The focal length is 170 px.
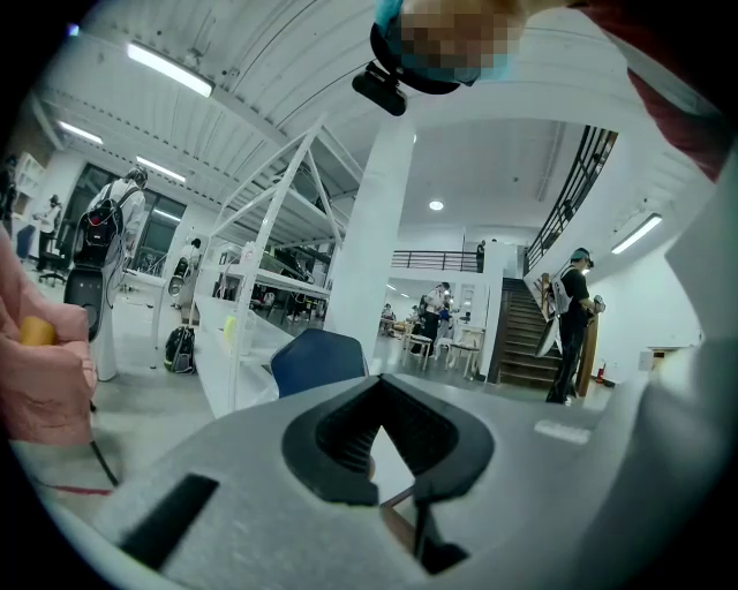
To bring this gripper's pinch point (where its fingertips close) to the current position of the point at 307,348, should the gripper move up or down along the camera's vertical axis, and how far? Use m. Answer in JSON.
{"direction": "down", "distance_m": 0.197}

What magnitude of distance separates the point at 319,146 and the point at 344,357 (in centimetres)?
134.8

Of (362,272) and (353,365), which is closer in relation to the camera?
(353,365)

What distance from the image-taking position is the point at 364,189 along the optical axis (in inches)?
37.28

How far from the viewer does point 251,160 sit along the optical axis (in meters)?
2.208

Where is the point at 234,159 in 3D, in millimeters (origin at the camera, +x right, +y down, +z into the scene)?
(-2512, -2397, 2193)

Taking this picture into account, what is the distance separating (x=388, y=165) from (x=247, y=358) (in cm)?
138.6

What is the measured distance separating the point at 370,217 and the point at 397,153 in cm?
61.9

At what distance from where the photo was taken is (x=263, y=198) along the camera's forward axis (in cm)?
63.2

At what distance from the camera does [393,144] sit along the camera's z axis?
1033 millimetres

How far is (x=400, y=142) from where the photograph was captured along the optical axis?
3.583 ft

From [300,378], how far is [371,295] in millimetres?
589

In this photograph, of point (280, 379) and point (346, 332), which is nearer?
point (280, 379)

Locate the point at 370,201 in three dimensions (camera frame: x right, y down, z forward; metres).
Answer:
(-0.014, -0.527, 0.947)

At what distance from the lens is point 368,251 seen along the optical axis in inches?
38.69

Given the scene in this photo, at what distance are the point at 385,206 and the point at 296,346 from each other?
0.944 meters

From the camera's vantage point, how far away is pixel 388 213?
1065 mm

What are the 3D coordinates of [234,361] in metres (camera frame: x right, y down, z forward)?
(-0.623, 0.316, 0.631)

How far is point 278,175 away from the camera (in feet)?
2.354

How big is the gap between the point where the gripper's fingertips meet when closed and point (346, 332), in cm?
86.0

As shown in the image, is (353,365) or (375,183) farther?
(375,183)

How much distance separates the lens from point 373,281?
1026 millimetres

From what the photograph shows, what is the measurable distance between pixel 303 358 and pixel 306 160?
3.234ft

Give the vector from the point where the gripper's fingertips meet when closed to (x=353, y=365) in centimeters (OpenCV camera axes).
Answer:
(-9.1, 26.1, 58.6)
